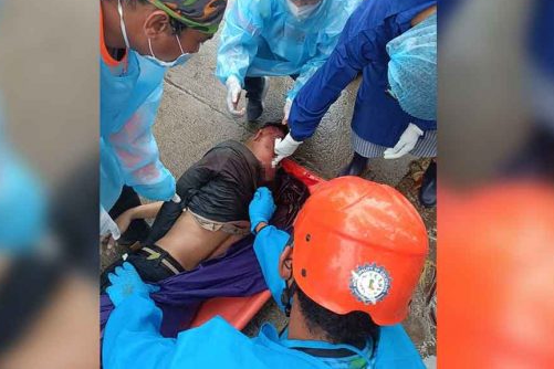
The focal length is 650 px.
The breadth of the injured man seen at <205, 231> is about 0.4m.
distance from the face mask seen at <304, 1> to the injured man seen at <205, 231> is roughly 0.7m
